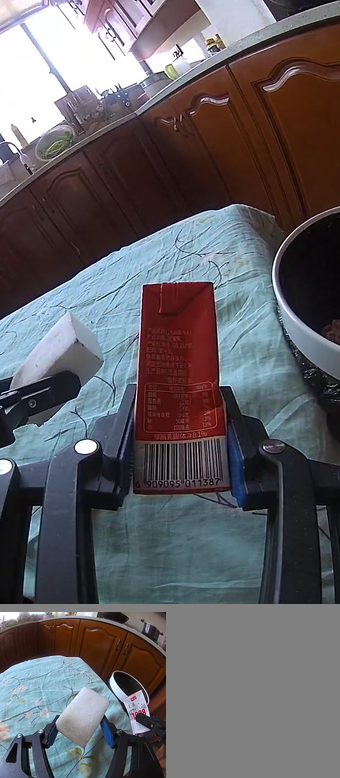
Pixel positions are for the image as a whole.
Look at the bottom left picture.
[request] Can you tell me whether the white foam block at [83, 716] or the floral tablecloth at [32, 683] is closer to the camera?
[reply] the white foam block
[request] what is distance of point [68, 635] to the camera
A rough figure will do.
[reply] about 70 cm
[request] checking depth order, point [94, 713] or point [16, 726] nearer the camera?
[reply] point [94, 713]
